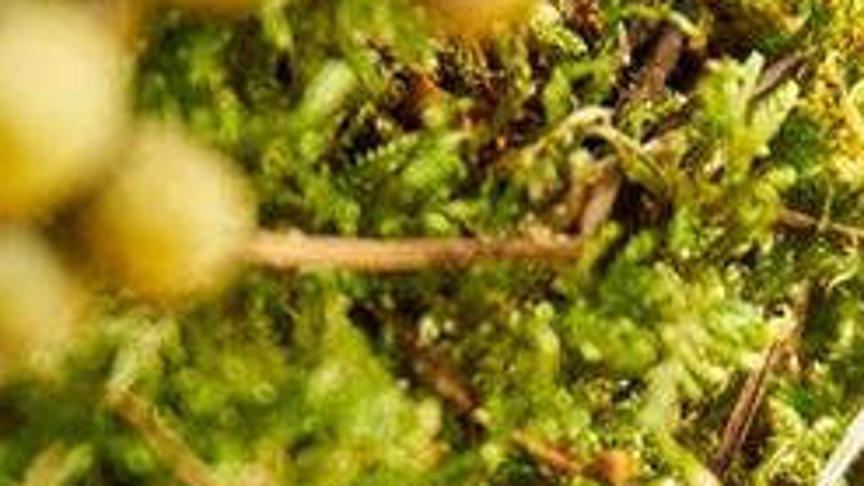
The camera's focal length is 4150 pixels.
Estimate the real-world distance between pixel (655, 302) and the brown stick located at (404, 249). around 1.3 centimetres
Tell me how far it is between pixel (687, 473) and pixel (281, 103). around 2.8 centimetres
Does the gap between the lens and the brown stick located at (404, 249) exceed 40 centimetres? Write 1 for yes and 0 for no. 0
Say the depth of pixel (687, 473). around 20.5 centimetres
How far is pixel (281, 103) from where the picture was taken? around 19.2 centimetres
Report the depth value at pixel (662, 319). around 19.9 centimetres
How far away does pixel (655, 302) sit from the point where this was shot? around 19.9 centimetres
